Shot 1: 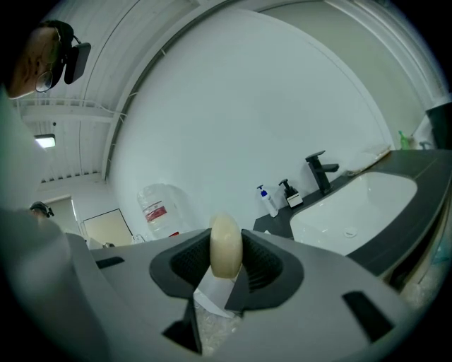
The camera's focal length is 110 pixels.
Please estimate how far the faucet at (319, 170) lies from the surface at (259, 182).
Around 29.5 centimeters.
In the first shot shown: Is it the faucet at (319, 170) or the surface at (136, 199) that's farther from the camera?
The surface at (136, 199).
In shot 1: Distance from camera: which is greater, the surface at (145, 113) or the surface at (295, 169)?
The surface at (145, 113).
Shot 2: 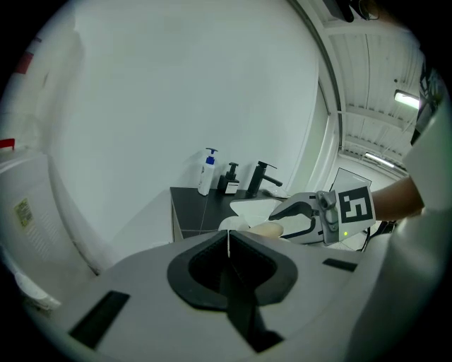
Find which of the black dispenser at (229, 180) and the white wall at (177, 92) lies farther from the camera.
The black dispenser.
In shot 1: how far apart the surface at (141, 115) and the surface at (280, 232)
Around 164.8 centimeters.
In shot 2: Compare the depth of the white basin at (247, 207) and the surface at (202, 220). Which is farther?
The white basin at (247, 207).
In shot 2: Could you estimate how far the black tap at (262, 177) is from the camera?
Around 51.3 centimeters.
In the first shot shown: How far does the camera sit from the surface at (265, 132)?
Around 50.7 centimeters.
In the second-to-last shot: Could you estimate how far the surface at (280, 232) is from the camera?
Around 34.8 centimeters.
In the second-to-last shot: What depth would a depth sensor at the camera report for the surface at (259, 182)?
Around 55.8 centimeters.
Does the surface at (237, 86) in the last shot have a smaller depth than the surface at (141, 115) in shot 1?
Yes.
